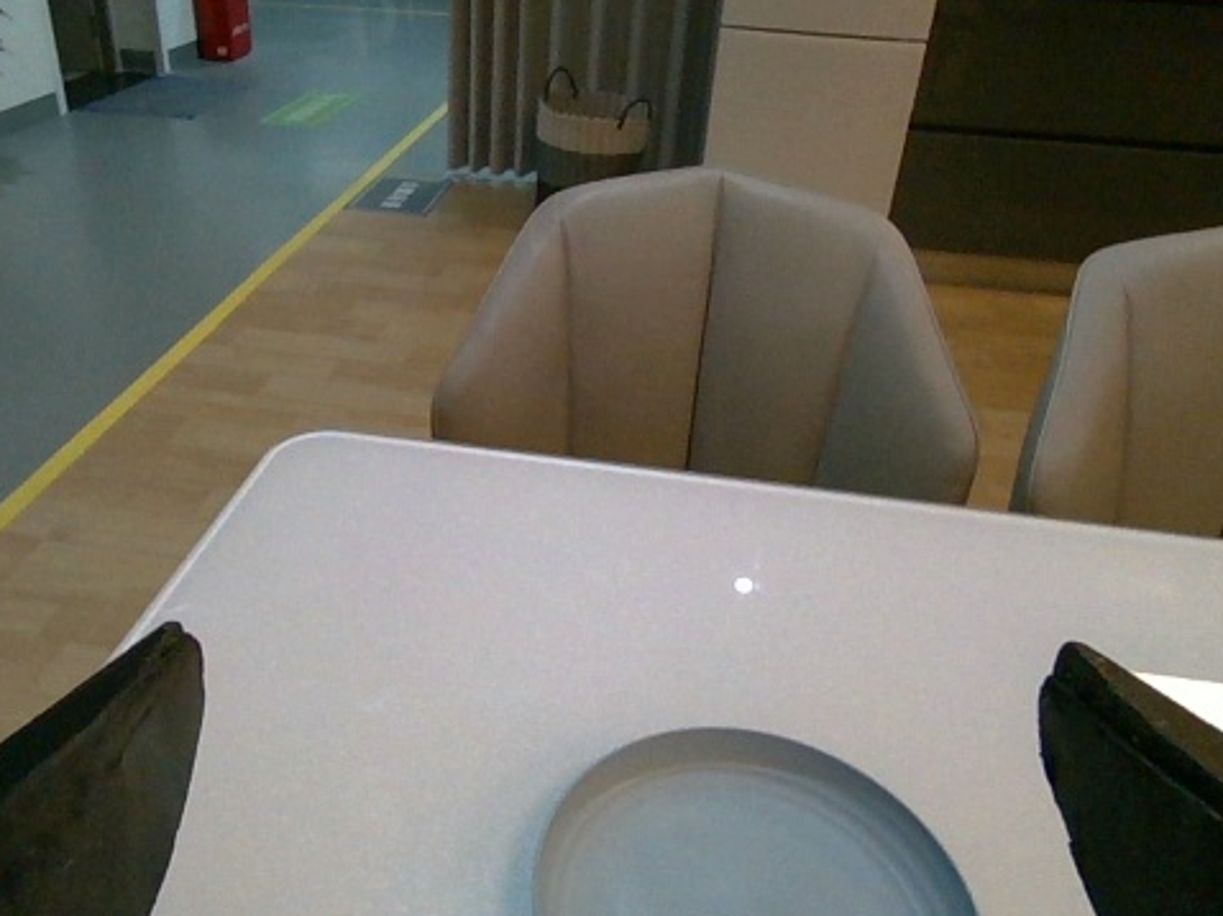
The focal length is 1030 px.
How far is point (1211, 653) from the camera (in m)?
0.659
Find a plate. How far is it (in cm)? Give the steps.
Position in the image: (761, 901)
Edge pixels: (536, 890), (965, 890)
Apparent size = 965 − 536 = 429 px
True size ≈ 19.8 cm
Depth = focal length × true size / apparent size = 1030 × 19.8 / 429 = 47.5 cm
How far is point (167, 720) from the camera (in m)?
0.091
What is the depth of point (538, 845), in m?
0.483
